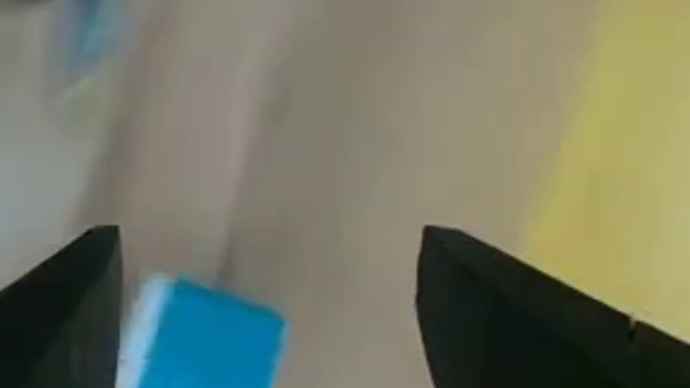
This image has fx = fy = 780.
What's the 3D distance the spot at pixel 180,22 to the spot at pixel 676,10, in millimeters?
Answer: 177
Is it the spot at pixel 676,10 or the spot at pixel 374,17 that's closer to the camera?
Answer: spot at pixel 374,17
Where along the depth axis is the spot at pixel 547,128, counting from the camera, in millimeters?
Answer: 269
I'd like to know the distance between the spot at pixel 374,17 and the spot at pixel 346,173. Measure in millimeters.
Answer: 52
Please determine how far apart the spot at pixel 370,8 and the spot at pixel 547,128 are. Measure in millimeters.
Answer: 71
